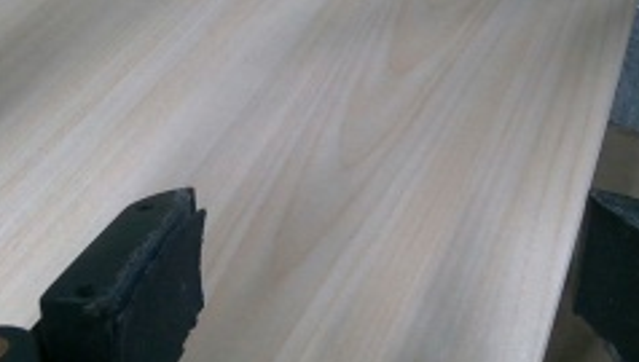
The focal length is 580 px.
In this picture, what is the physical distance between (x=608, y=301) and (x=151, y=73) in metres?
0.154

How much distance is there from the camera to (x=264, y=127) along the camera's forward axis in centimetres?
18.1

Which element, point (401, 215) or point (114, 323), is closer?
point (114, 323)

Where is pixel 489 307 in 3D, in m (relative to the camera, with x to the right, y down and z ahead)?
(0.044, 0.033, 0.149)

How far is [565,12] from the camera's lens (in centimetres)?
21.5

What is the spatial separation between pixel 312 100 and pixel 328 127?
0.040 ft

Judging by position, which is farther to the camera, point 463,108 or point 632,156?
point 632,156

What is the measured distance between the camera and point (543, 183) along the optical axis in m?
0.170

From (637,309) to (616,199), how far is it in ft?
0.061

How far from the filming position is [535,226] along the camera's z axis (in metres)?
0.162

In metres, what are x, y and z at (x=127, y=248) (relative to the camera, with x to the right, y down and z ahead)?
(-0.026, 0.009, 0.079)

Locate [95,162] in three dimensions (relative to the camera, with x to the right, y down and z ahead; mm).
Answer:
(-66, -5, 173)

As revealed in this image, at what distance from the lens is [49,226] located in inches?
6.32

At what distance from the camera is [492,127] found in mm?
183

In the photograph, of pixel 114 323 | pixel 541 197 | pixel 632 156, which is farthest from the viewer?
pixel 632 156

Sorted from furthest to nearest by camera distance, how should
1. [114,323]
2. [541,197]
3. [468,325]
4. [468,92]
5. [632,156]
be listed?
[632,156]
[468,92]
[541,197]
[468,325]
[114,323]

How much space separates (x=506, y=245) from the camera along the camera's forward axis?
0.159m

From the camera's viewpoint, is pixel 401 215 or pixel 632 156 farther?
pixel 632 156

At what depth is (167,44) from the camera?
20.1 centimetres

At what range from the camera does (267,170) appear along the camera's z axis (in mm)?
172

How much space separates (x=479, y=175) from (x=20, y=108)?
0.142 meters

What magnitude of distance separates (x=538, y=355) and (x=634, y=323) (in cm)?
6.3
